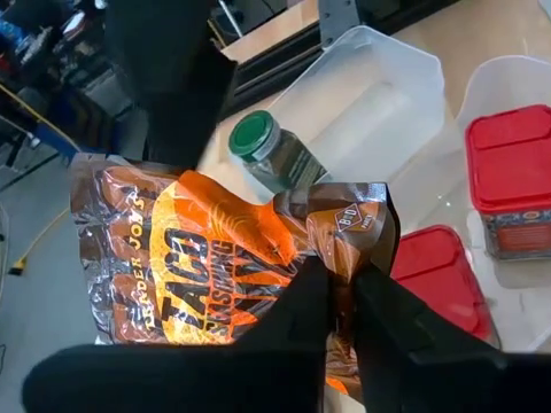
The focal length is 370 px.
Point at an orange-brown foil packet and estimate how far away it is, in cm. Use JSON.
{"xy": [193, 254], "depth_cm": 11.8}
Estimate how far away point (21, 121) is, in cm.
221.1
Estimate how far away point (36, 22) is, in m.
1.726
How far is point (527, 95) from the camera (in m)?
0.254
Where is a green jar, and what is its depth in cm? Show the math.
Pixel: (270, 149)
Opposite edges: (254, 175), (294, 136)
Apparent size = sqrt((294 - 254)^2 + (175 - 136)^2) = 56 px
Real size ≈ 4.7 cm
Depth = focal length * real size / apparent size = 370 * 4.7 / 56 = 31.1 cm
